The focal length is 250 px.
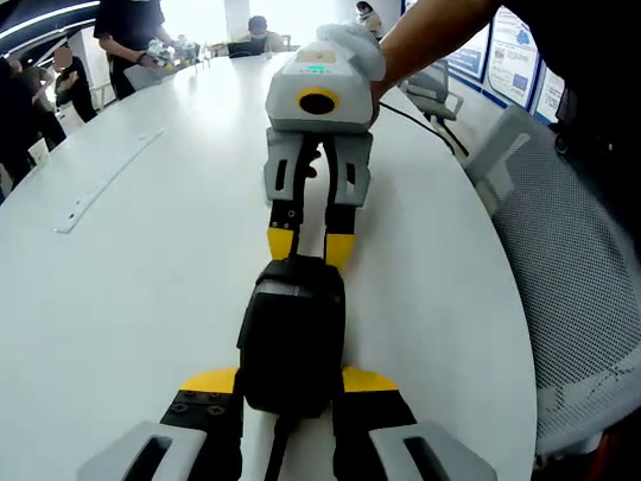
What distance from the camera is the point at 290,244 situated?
0.190 m

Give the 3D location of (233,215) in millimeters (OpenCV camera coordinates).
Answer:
(-95, -28, 260)

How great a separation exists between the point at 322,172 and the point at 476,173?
0.273 meters

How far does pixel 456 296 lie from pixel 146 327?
0.288 metres

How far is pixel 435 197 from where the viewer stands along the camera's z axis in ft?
1.028

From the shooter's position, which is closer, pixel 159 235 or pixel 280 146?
pixel 280 146

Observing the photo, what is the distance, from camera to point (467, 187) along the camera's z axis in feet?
1.129

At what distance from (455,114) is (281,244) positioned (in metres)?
2.522

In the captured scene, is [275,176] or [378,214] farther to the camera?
[378,214]

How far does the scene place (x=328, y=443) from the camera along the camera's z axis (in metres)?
0.126

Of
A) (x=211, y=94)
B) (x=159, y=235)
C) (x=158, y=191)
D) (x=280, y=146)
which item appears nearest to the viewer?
(x=280, y=146)

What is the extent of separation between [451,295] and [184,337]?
0.244 meters

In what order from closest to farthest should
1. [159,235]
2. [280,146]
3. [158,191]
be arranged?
1. [280,146]
2. [159,235]
3. [158,191]

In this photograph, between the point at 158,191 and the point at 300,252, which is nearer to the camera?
the point at 300,252

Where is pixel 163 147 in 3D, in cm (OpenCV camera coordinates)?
(-28.6, -17.7, 37.4)

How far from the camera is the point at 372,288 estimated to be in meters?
0.216

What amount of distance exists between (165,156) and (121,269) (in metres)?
0.239

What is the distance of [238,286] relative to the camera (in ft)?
0.671

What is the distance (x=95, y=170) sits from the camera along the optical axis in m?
0.336

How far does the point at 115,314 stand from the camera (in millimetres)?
168

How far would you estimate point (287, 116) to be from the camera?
159 mm

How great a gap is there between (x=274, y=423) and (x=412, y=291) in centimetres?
16.0

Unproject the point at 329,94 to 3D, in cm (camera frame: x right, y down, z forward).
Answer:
(0.7, -9.2, 13.9)
